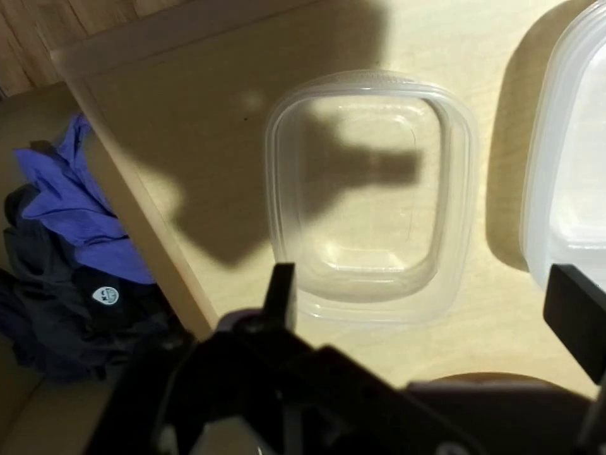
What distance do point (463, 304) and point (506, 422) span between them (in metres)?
0.385

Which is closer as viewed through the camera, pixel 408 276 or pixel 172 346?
pixel 172 346

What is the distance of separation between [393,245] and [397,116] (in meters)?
0.120

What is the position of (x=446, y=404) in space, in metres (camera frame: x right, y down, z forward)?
(0.028, 0.034, 0.089)

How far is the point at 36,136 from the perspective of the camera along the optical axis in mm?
735

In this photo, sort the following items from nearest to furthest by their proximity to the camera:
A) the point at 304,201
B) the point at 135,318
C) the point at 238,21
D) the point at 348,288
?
1. the point at 238,21
2. the point at 304,201
3. the point at 348,288
4. the point at 135,318

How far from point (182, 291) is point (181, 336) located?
417mm

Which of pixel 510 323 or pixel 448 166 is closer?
pixel 448 166

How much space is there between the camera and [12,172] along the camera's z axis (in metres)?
0.772

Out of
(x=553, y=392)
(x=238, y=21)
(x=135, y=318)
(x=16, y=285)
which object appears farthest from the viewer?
(x=16, y=285)

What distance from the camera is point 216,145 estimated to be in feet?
1.293

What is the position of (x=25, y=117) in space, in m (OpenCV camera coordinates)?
(-0.438, -0.174, 0.768)

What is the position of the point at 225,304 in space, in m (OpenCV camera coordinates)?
(-0.080, 0.080, 0.484)

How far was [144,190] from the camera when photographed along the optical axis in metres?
0.428

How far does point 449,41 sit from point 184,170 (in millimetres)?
239

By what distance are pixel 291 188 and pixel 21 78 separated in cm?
107.9

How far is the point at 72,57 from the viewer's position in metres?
0.372

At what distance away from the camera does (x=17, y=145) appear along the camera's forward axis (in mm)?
749

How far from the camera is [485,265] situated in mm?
420

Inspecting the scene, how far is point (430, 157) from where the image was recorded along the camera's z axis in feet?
1.217

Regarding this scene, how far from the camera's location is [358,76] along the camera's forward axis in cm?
34.6

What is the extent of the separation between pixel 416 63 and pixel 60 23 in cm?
105.3

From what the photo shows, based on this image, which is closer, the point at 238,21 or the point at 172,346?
the point at 172,346
